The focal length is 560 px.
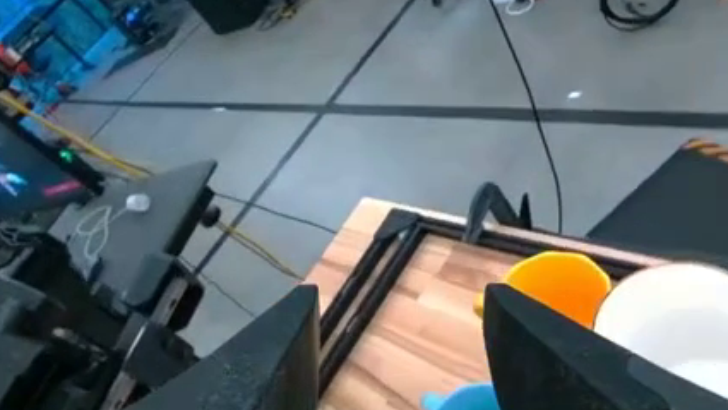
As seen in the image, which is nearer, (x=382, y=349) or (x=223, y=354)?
(x=223, y=354)

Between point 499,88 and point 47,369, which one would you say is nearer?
point 47,369

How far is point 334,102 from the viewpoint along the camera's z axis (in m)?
3.369

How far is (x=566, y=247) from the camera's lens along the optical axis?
69.7 cm

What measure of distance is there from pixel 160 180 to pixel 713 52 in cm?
188.1

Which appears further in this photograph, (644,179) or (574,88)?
(574,88)

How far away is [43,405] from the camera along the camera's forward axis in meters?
0.280

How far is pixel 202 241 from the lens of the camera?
309.4cm

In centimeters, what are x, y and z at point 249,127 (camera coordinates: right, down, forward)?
(-80.0, -53.7, 386.6)

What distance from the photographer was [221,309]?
2610mm

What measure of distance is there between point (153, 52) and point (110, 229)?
531.0cm

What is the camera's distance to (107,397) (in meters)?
0.300

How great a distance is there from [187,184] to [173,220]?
0.340ft

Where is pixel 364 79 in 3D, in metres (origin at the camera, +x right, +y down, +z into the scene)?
(-0.001, -0.752, 3.350)

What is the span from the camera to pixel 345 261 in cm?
93.9

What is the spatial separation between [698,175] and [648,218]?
19.5cm

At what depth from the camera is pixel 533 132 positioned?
7.290 feet

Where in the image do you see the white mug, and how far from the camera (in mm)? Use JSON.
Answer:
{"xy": [694, 325], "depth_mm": 317}
